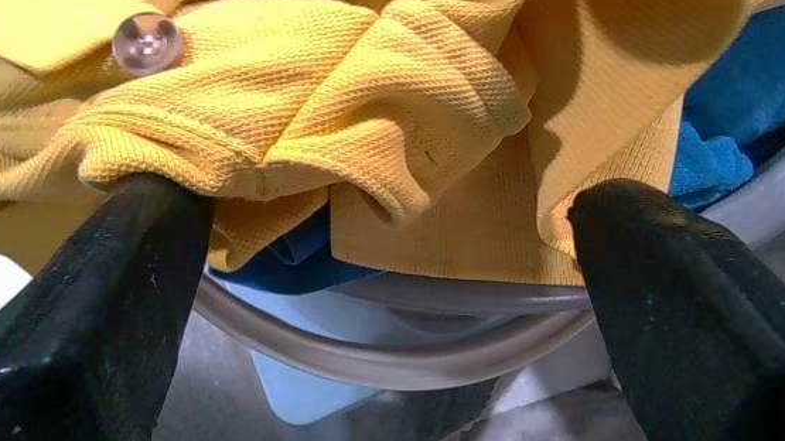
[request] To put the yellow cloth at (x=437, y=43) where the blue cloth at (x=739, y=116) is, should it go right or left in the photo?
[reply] right
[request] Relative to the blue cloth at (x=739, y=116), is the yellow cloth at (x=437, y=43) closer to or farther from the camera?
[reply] closer
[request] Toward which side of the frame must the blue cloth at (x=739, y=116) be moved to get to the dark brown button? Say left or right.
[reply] left
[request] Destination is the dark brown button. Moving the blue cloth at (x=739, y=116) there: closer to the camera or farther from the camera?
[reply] closer
